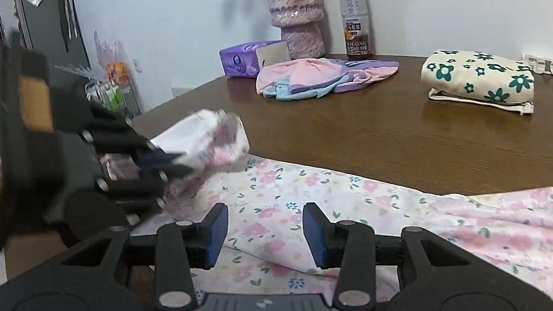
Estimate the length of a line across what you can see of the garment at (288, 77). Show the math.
Actual span ≈ 17.7 cm
Endpoints: (256, 84), (345, 66)
Apparent span = sqrt((345 - 256)^2 + (84 - 66)^2) = 91 px
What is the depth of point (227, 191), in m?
0.29
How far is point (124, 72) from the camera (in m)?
1.80
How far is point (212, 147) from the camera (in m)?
0.31
